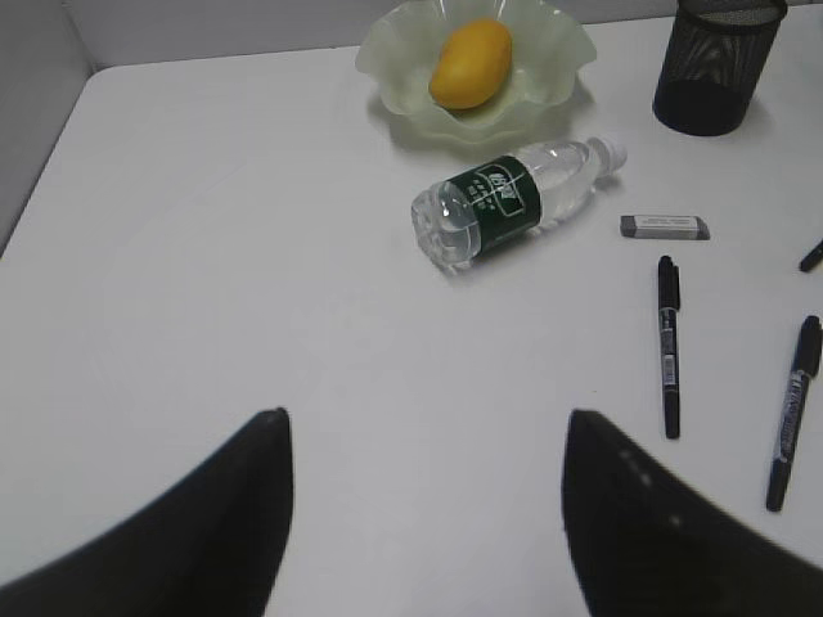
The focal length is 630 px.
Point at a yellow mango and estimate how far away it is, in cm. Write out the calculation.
Pixel: (476, 57)
Edges: (441, 53), (504, 76)
Size in the image = sqrt((504 - 441)^2 + (76 - 53)^2) = 67 px
Physical size ≈ 6.1 cm
Distance = focal length * physical size / size in the image = 630 * 6.1 / 67 = 57.4 cm
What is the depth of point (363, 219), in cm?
50.5
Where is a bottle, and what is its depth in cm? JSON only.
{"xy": [538, 185], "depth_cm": 44.8}
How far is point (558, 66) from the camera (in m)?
0.577
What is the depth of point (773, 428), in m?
0.369
